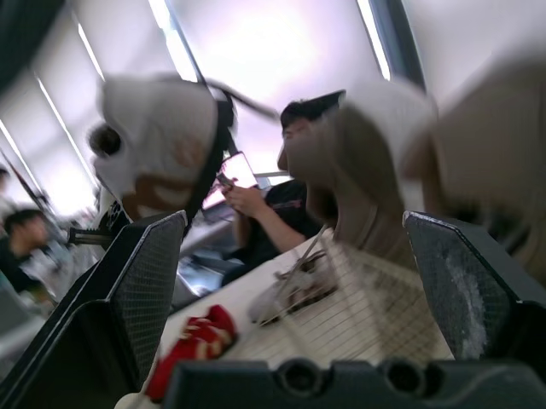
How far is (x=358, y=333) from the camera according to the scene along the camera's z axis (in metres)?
0.465

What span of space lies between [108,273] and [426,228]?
0.266 ft

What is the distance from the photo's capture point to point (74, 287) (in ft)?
0.213

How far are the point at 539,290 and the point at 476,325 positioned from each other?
0.015 m

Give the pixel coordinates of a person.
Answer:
(281, 200)

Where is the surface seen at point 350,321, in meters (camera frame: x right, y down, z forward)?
(0.116, 0.174, 0.494)

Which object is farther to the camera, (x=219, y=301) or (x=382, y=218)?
(x=219, y=301)

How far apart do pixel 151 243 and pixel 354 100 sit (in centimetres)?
18.1

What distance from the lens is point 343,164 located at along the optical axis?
0.225 meters

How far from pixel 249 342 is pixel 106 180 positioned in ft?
1.298

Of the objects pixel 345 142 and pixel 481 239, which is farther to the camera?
pixel 345 142

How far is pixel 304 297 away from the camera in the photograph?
0.559 m

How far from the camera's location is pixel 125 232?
0.264 ft

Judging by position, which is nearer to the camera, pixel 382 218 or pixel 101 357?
pixel 101 357

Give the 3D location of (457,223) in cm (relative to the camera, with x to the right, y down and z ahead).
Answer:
(4.6, 0.5, 8.1)

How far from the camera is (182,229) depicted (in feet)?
0.347

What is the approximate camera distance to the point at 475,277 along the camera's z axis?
0.070 metres

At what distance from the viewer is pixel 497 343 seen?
64 mm
